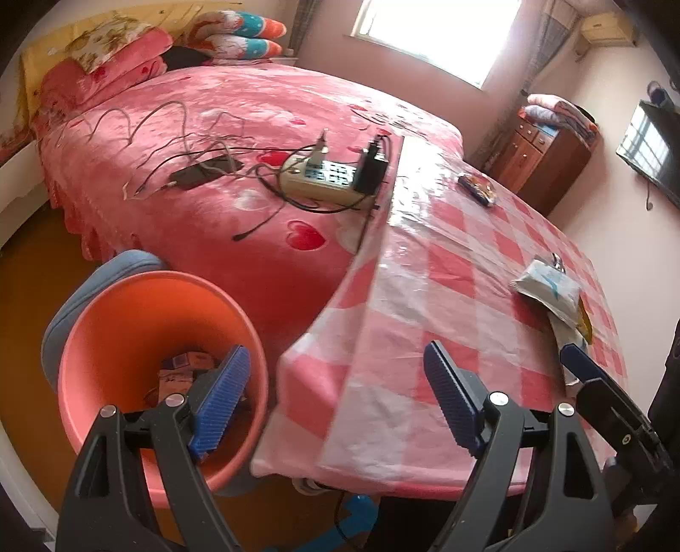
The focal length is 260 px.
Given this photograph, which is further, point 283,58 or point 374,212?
point 283,58

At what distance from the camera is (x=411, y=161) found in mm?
387

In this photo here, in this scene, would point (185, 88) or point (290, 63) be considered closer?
point (185, 88)

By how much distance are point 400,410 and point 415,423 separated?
0.013 metres

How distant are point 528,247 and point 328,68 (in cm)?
281.9

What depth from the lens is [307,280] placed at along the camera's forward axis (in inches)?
11.78

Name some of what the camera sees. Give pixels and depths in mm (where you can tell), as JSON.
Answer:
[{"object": "dark wrapper", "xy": [478, 189], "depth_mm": 379}, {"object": "blue stool", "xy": [81, 297]}, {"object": "power strip", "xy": [323, 178], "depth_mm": 411}, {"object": "white packet", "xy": [548, 289], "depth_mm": 218}, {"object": "orange bin", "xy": [128, 323], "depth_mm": 219}, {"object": "wooden dresser", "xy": [548, 161]}]

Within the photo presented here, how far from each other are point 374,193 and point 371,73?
2.527 metres

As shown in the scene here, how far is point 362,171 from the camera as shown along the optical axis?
0.379m

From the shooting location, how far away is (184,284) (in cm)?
22.8

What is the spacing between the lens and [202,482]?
42 mm

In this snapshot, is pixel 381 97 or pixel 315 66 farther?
pixel 315 66

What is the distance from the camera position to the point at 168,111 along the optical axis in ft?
1.854

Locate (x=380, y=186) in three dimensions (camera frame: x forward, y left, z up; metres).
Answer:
(0.398, -0.071, 0.146)

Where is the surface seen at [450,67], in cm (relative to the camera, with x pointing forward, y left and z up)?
(171.3, -109.4, 201.9)

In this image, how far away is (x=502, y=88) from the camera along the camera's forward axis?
159.1 centimetres

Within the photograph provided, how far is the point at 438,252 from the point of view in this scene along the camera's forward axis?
0.247m

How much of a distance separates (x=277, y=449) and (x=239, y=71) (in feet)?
5.252
